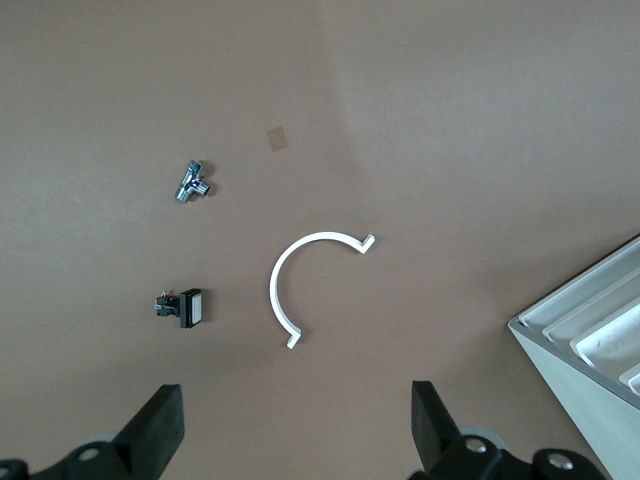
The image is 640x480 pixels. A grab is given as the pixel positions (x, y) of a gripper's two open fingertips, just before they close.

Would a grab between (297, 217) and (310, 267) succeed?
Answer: No

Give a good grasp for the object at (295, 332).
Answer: [[263, 290], [285, 291]]

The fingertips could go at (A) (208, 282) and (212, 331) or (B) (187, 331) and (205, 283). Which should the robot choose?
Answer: B

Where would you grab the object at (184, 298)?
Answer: [[179, 322], [181, 282]]

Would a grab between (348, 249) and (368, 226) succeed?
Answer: Yes

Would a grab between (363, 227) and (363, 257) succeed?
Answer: Yes

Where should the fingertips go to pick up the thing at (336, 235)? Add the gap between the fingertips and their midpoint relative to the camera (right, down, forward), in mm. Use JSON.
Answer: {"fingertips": [[351, 264], [364, 219]], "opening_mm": 66, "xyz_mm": [50, -3, 553]}

